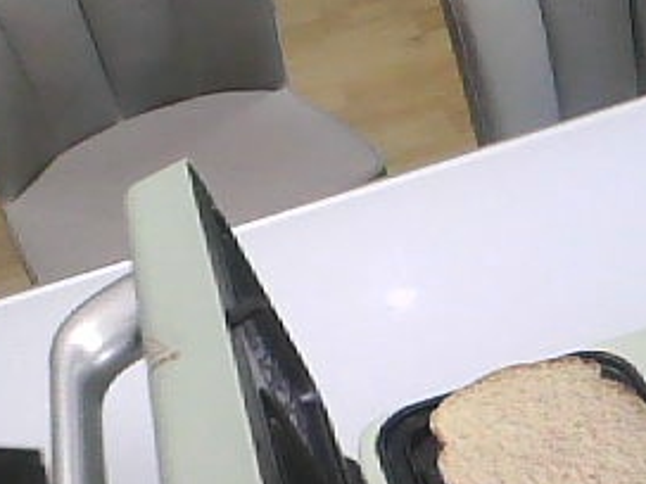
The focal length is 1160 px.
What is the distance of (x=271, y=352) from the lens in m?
0.393

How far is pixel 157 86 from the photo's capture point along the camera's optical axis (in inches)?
67.33

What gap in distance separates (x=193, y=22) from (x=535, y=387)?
3.927ft

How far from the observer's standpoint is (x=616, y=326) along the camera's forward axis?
2.260 ft

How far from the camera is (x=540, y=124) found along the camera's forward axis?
1.328m

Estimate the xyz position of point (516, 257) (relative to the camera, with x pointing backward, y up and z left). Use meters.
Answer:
(-0.763, -0.010, -0.128)

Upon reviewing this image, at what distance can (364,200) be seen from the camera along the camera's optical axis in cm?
85.6

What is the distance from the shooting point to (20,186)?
1.600 meters

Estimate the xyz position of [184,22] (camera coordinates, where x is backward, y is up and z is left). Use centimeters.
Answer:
(-165.9, 30.8, 19.4)

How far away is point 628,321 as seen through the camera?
2.259 ft

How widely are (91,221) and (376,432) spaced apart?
989mm

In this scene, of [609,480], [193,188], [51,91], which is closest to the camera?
[193,188]

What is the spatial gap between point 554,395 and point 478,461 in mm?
53

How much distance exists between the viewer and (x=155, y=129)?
167.4cm

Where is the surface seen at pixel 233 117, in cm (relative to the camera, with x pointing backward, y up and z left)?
(-165.4, 17.5, 12.5)

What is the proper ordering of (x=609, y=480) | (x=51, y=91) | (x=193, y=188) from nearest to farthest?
(x=193, y=188), (x=609, y=480), (x=51, y=91)

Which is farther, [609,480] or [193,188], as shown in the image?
[609,480]

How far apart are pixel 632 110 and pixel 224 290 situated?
0.568 metres

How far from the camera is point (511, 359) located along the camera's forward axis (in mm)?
684

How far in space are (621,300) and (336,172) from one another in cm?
81.0

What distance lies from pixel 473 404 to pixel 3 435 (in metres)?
0.323
